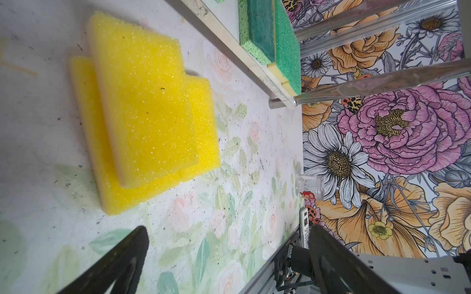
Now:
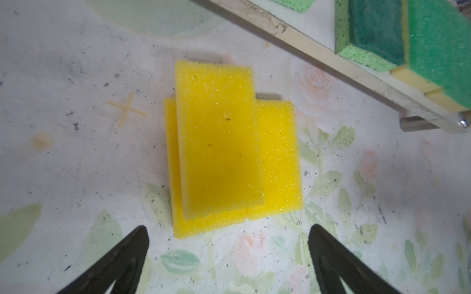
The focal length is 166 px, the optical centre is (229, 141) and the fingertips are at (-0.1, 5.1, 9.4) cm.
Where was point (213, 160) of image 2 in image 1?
[152, 128]
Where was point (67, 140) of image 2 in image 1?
out of view
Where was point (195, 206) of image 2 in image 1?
[140, 173]
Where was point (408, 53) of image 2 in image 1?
[276, 55]
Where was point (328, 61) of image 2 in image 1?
[234, 50]
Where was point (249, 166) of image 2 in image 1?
[184, 133]
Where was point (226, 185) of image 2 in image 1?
[167, 151]
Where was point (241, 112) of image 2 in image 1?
[173, 83]
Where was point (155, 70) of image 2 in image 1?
[43, 13]
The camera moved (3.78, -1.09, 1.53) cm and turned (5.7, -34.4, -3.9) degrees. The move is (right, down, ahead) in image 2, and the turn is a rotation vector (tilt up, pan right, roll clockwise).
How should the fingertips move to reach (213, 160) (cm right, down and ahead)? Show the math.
Same point in image 1: (152, 128)
Lens distortion: small
Corrected for the turn = (152, 128) rotated by (-5.7, 34.4, 3.9) degrees = (257, 144)
Disparity in x = 257 - 213 = 44 px
Pixels from centre = 257 - 229 = 28 px
Depth = (focal length * move right - pixels from centre * move ahead) / disparity = (166 * 3.78 - 28 * 1.53) / 44 = (627.48 - 42.84) / 44 = 584.64 / 44 = 13.3 cm
Right of the camera = (x - centre x) * depth / focal length = (213 - 229) * 13.3 / 166 = -1.3 cm
Down from the camera = (y - centre y) * depth / focal length = (160 - 141) * 13.3 / 166 = 1.5 cm
From the fingertips = (right, down, depth) - fingertips = (-1.3, 1.5, 13.3) - (-0.1, 5.1, 9.4) = (-1.2, -3.6, 3.9) cm
Between the fingers? no
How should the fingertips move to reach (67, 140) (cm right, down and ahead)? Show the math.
Same point in image 1: out of view, so can't triangulate
Estimated depth: about 13.6 cm
Right of the camera = (x - centre x) * depth / focal length = (67 - 229) * 13.6 / 166 = -13.3 cm
Down from the camera = (y - centre y) * depth / focal length = (140 - 141) * 13.6 / 166 = -0.1 cm
From the fingertips = (right, down, depth) - fingertips = (-13.3, -0.1, 13.6) - (-0.1, 5.1, 9.4) = (-13.2, -5.2, 4.2) cm
Between the fingers? no
